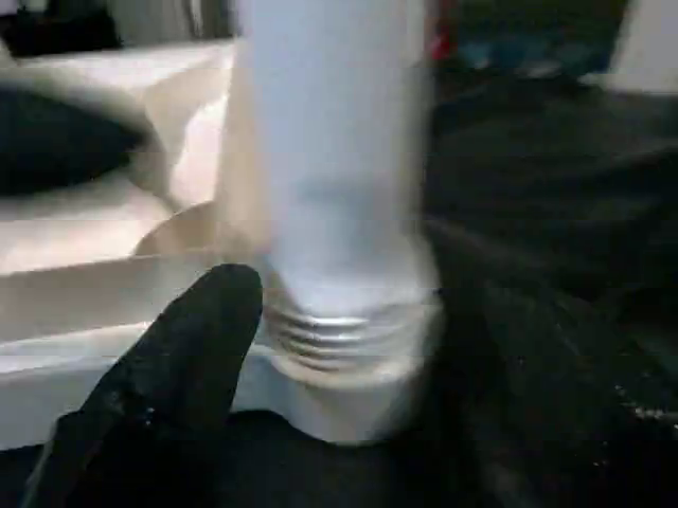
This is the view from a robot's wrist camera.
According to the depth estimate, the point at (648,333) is 19.6cm from the camera.
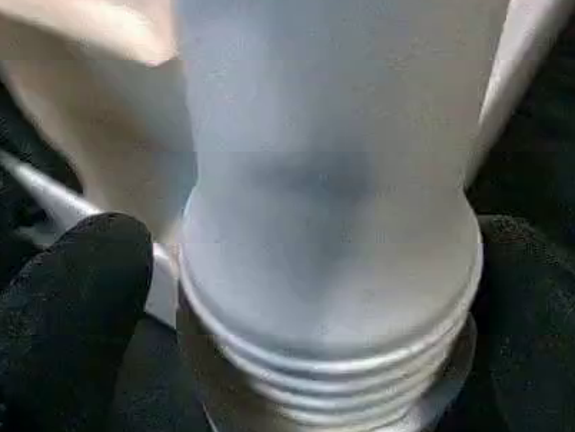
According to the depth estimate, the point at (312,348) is 7.5cm from the camera.
